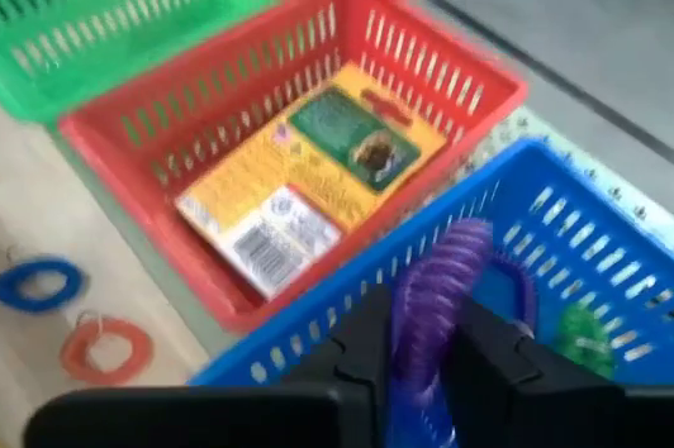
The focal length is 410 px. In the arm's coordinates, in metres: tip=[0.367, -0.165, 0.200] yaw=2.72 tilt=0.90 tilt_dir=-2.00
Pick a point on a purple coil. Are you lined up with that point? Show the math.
Purple coil: pixel (440, 280)
Spot straight below the gripper: (389, 402)
Gap right in the picture ≈ 0.004 m
Gap up in the picture ≈ -0.001 m
Picture right, in the arm's axes = (cos(yaw), sin(yaw)) = (cos(2.72), sin(2.72)) = (-0.912, 0.409)
Picture up, in the arm's axes = (-sin(yaw), cos(yaw)) = (-0.409, -0.912)
Move = gap right × picture right + gap up × picture up = 0.004 × (-0.912, 0.409) + (-0.001) × (-0.409, -0.912) = (-0.003, 0.003) m
Goal = tip + move = (0.367, -0.165) + (-0.003, 0.003) = (0.364, -0.162) m
Length of the move = √((-0.003)² + 0.003²) = 0.004 m
Lined up (within 0.02 m)? 0.004 < 0.02, so yes
